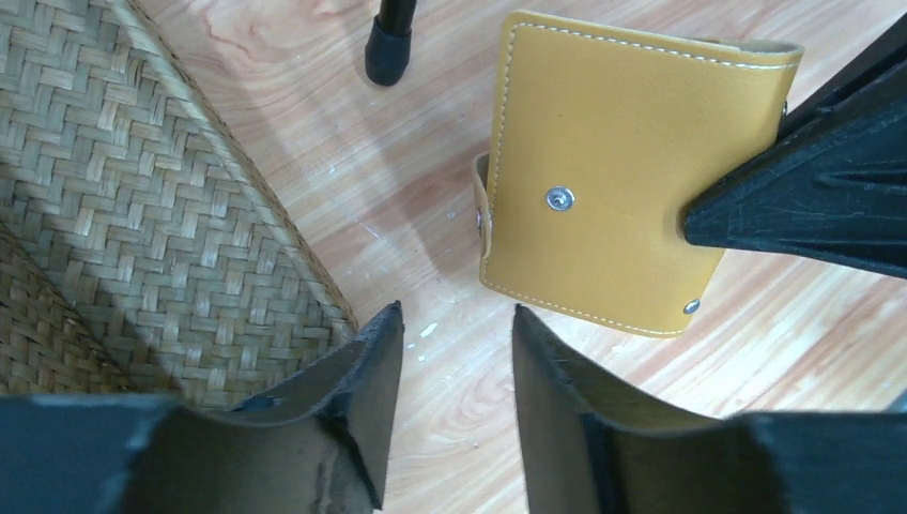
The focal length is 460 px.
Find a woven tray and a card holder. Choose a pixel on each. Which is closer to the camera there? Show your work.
Woven tray: pixel (142, 214), depth ≈ 18.2 cm
Card holder: pixel (638, 111), depth ≈ 12.1 cm
Depths: 12.1 < 18.2
Closer: card holder
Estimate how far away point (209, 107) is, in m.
0.188
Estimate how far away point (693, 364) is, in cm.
25.2
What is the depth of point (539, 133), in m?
0.135
